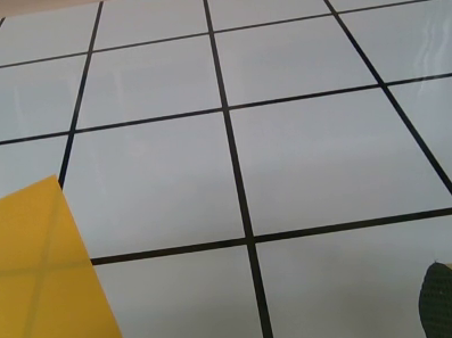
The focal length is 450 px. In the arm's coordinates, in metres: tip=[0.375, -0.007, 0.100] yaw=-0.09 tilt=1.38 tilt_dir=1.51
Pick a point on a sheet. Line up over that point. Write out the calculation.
Sheet: at (25, 293)
Going straight down, the gripper lands: below the picture
Offset right in the picture ≈ -0.095 m
Offset up in the picture ≈ 0.064 m
Picture right, in the arm's axes = (cos(yaw), sin(yaw)) = (cos(-0.09), sin(-0.09)) = (0.996, -0.090)
Picture up, in the arm's axes = (-sin(yaw), cos(yaw)) = (0.090, 0.996)
Move = offset right * picture right + offset up * picture up = -0.095 * (0.996, -0.090) + 0.064 * (0.090, 0.996) = (-0.089, 0.072) m
Goal = tip + move = (0.375, -0.007) + (-0.089, 0.072) = (0.286, 0.065) m
Distance to move = sqrt((-0.089)^2 + 0.072^2) = 0.114 m
Already lined up (within 0.02 m)? 0.114 >= 0.02, so no
